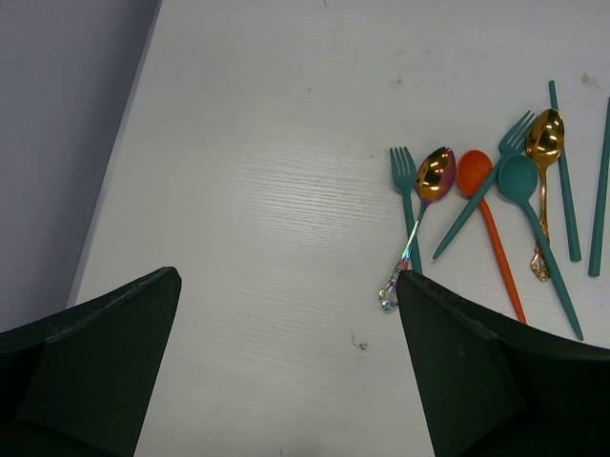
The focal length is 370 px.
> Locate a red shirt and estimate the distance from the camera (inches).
I don't see the red shirt anywhere in the frame.
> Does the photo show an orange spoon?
Yes
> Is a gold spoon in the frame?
Yes
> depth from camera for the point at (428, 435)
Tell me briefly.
Around 12.6 in.
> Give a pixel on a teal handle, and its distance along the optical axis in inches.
(461, 220), 13.7 in
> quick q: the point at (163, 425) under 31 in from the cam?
Yes
